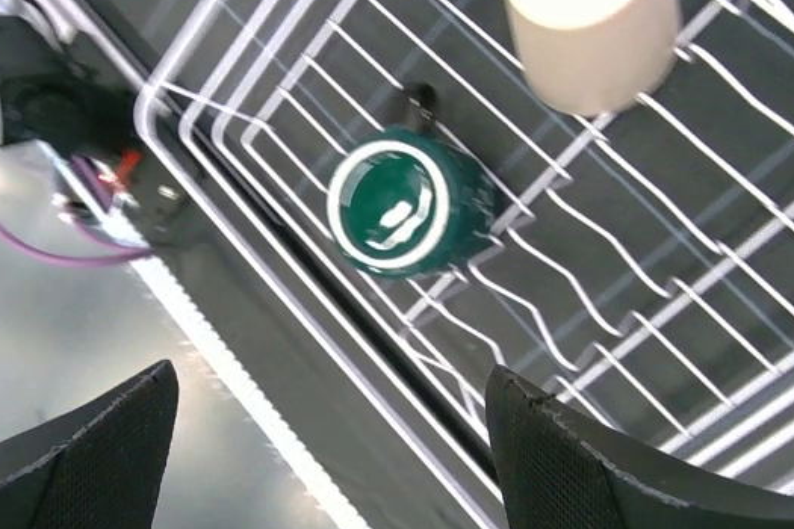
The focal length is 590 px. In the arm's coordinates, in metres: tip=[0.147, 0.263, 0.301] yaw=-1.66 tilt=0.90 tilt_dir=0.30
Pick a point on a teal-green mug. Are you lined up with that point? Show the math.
Teal-green mug: pixel (410, 204)
Going straight down, the gripper lands at: (516, 306)
Offset right in the image ≈ -0.040 m
Offset up in the image ≈ 0.061 m
Image right, in the arm's axes = (cos(yaw), sin(yaw)) = (cos(-1.66), sin(-1.66)) = (-0.089, -0.996)
Image up, in the arm's axes = (-sin(yaw), cos(yaw)) = (0.996, -0.089)
Move = offset right × image right + offset up × image up = -0.040 × (-0.089, -0.996) + 0.061 × (0.996, -0.089) = (0.064, 0.034) m
New position = tip + move = (0.147, 0.263) + (0.064, 0.034) = (0.211, 0.297) m
Distance to move = √(0.064² + 0.034²) = 0.072 m
Lined up (within 0.02 m)? 0.072 ≥ 0.02, so no
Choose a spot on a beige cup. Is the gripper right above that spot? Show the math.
Beige cup: pixel (592, 5)
Going straight down, the gripper lands at: (516, 306)
Offset right in the image ≈ 0.052 m
Offset up in the image ≈ 0.131 m
Image right, in the arm's axes = (cos(yaw), sin(yaw)) = (cos(-1.66), sin(-1.66)) = (-0.089, -0.996)
Image up, in the arm's axes = (-sin(yaw), cos(yaw)) = (0.996, -0.089)
Move = offset right × image right + offset up × image up = 0.052 × (-0.089, -0.996) + 0.131 × (0.996, -0.089) = (0.126, -0.063) m
New position = tip + move = (0.147, 0.263) + (0.126, -0.063) = (0.273, 0.200) m
Distance to move = √(0.126² + (-0.063)²) = 0.141 m
Lined up (within 0.02 m)? 0.141 ≥ 0.02, so no
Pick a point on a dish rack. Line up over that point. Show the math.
Dish rack: pixel (646, 284)
Going straight down, the gripper lands at: (516, 306)
Offset right in the image ≈ 0.080 m
Offset up in the image ≈ 0.017 m
Image right, in the arm's axes = (cos(yaw), sin(yaw)) = (cos(-1.66), sin(-1.66)) = (-0.089, -0.996)
Image up, in the arm's axes = (-sin(yaw), cos(yaw)) = (0.996, -0.089)
Move = offset right × image right + offset up × image up = 0.080 × (-0.089, -0.996) + 0.017 × (0.996, -0.089) = (0.010, -0.081) m
New position = tip + move = (0.147, 0.263) + (0.010, -0.081) = (0.157, 0.182) m
Distance to move = √(0.010² + (-0.081)²) = 0.082 m
Lined up before moving (within 0.02 m)? 0.082 ≥ 0.02, so no
